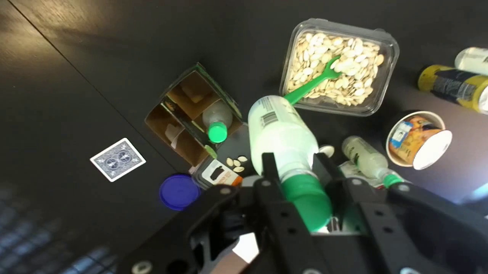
A helper must lay a rope straight from the camera to one object. Which requires the shortest rope, the green cap near 305,194 or the purple lid?
Answer:
the green cap
Does a tool sliding straight from the green cap near 305,194 to the purple lid move toward the image's right edge?
Answer:
no
If the image were mirrored left to right before planning, on which side, left or right, would the box near 166,121 appear?
Answer:
right
Scanning the photo from the right edge inward, does the green cap near 305,194 show up later than the purple lid?
Answer:
no
